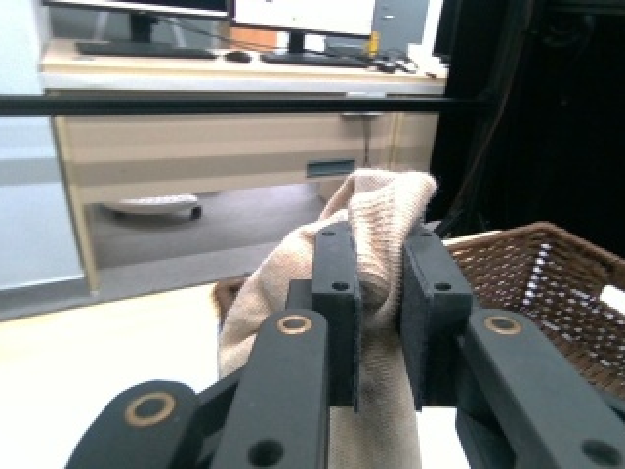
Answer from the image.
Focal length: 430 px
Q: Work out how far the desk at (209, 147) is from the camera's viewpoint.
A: It's roughly 1469 millimetres from the lens.
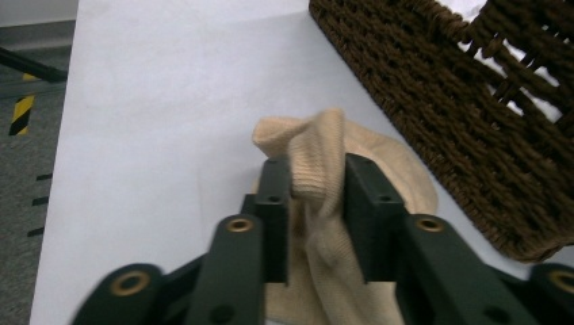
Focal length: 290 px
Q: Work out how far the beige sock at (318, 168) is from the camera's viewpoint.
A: It's roughly 107 millimetres from the lens.
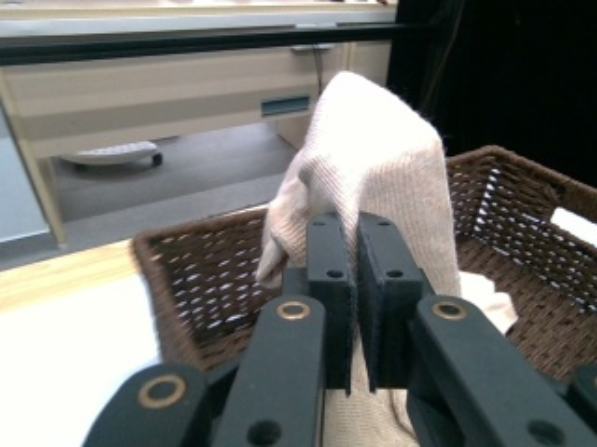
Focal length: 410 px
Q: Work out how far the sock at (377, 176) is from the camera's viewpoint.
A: It's roughly 118 millimetres from the lens.
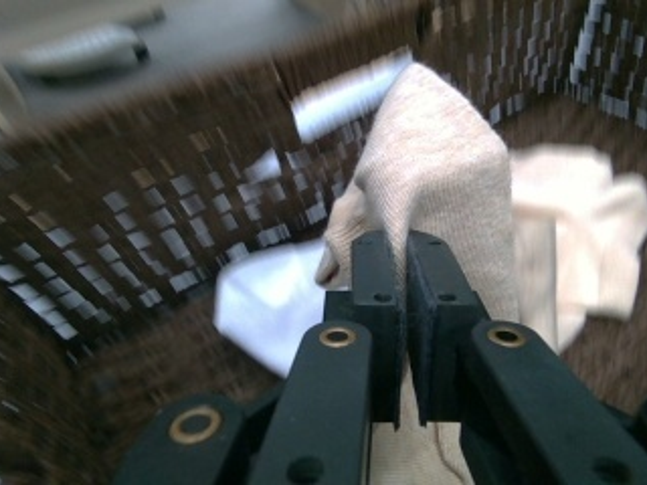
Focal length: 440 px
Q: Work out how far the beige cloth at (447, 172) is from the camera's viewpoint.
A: It's roughly 118 millimetres from the lens.
